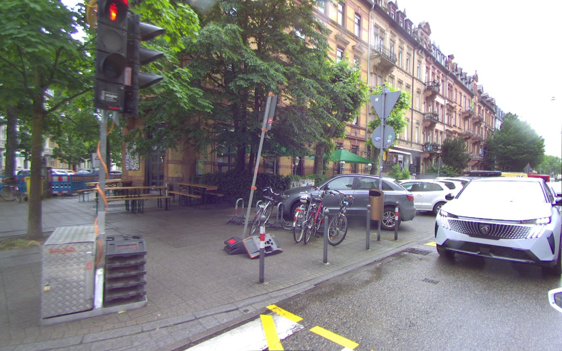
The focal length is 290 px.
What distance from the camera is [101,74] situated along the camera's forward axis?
2.98 m

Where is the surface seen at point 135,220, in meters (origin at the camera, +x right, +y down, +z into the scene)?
(-3.99, 1.11, 7.78)

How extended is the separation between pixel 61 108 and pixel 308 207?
38.0 metres

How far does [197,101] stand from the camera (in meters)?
7.00

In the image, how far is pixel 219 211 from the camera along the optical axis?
9.72m

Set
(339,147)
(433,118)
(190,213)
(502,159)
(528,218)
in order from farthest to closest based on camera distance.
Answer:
1. (502,159)
2. (433,118)
3. (339,147)
4. (190,213)
5. (528,218)

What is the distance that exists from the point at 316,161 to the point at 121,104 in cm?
1372

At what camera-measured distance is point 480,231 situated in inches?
193

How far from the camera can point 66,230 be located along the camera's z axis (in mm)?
6507

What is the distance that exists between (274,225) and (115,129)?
5.16 metres

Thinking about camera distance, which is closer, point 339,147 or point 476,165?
point 339,147

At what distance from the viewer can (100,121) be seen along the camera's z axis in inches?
122

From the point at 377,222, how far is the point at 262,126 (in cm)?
377

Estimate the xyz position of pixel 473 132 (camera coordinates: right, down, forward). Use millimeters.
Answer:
(35801, -8174, 54340)

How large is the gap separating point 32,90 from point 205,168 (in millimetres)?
9489

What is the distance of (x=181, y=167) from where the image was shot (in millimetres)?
13917

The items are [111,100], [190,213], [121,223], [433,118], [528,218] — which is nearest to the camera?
[111,100]

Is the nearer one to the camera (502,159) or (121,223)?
(121,223)

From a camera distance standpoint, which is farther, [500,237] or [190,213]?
[190,213]

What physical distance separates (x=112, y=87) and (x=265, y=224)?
17.3ft

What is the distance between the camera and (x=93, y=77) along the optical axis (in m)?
2.97

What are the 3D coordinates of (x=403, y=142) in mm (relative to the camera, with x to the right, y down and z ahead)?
(13300, -3727, 31879)

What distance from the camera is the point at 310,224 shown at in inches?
247
